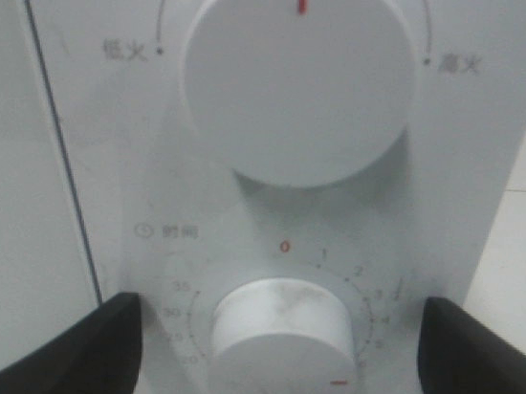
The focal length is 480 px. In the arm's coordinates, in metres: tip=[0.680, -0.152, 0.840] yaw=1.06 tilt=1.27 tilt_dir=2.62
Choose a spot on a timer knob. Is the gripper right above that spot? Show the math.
Timer knob: at (282, 331)
Spot straight below the gripper: (285, 328)
Error right in the image ≈ -0.001 m
Error up in the image ≈ -0.009 m
Image right, in the arm's axes = (cos(yaw), sin(yaw)) = (cos(1.06), sin(1.06)) = (0.489, 0.872)
Image up, in the arm's axes = (-sin(yaw), cos(yaw)) = (-0.872, 0.489)
Move = error right × image right + error up × image up = -0.001 × (0.489, 0.872) + (-0.009) × (-0.872, 0.489) = (0.007, -0.005) m
Goal = tip + move = (0.680, -0.152) + (0.007, -0.005) = (0.687, -0.157) m
Length of the move = √(0.007² + (-0.005)²) = 0.009 m
Lined up (within 0.02 m)? 0.009 < 0.02, so yes
